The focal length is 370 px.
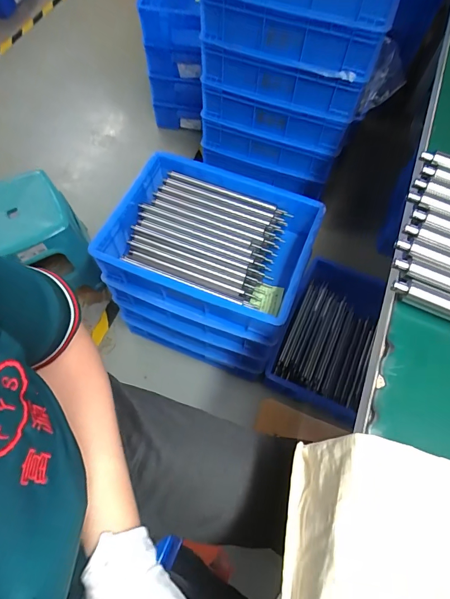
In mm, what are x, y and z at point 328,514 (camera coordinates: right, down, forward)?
(71, 148, 256)

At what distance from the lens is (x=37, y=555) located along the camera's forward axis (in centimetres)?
19.2

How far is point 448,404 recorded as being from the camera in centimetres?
29.0

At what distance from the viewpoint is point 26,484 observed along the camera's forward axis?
0.193 meters

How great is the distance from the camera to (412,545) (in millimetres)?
252

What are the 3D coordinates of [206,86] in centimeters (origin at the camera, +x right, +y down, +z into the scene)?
(-4.6, -54.0, 94.4)

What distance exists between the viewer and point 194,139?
4.745ft

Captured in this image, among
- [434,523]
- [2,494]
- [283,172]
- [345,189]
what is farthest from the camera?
[345,189]

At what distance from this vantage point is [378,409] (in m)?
0.277

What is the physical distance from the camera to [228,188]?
32.10 inches

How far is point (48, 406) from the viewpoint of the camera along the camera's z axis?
22.8 centimetres

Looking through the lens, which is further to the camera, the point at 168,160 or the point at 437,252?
the point at 168,160

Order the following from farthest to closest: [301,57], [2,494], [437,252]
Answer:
[301,57]
[437,252]
[2,494]

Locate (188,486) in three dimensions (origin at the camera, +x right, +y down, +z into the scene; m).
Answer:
(-0.038, 0.197, 0.391)

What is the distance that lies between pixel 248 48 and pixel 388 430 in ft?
2.719

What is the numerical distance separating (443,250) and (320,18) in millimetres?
592

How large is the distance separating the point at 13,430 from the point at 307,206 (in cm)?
70.5

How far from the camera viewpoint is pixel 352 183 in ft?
4.291

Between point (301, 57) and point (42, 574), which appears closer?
point (42, 574)

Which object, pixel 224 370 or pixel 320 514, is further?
pixel 224 370

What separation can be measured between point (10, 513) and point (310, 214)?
732 mm

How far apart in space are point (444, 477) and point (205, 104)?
101.4 cm

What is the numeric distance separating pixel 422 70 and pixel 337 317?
74.3 cm
